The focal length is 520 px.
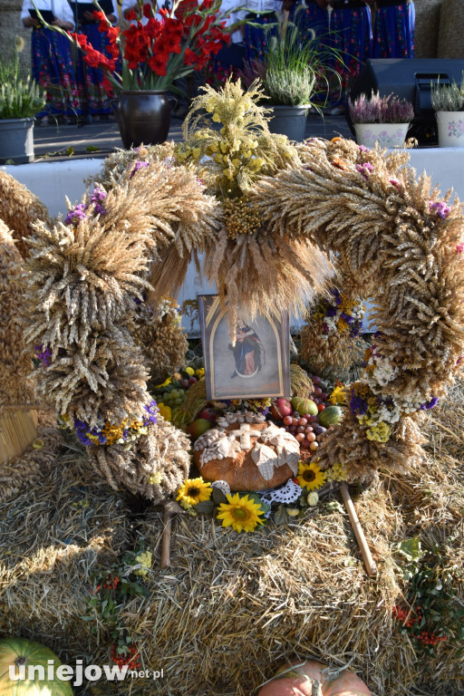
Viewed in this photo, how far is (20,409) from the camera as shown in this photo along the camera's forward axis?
1589 millimetres

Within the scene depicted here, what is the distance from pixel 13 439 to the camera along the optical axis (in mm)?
1644

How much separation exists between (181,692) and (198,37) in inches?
95.9

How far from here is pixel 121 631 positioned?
134 centimetres

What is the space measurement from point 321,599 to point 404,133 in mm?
2018

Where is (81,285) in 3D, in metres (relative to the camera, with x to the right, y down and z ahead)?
(-0.35, -0.15, 1.20)

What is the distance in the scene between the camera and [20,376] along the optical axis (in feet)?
5.07

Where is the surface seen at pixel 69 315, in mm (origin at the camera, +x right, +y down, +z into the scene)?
(-369, -73, 1183)

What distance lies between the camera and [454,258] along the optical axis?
1.24 metres

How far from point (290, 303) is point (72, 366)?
0.65 metres

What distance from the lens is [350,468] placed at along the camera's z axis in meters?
1.52

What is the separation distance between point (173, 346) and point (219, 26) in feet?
4.72

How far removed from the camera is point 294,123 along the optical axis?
2281mm

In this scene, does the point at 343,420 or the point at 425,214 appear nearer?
the point at 425,214

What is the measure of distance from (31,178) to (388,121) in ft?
5.25

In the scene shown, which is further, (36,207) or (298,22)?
(298,22)

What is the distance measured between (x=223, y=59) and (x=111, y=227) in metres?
3.54

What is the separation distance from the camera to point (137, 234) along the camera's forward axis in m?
1.26

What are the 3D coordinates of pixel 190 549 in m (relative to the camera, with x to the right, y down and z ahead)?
(-0.11, 0.55, 1.43)

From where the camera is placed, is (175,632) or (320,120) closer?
(175,632)

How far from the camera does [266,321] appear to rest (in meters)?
1.71

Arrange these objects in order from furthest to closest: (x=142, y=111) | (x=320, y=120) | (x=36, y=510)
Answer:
(x=320, y=120), (x=142, y=111), (x=36, y=510)

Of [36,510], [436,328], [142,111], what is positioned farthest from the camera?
[142,111]
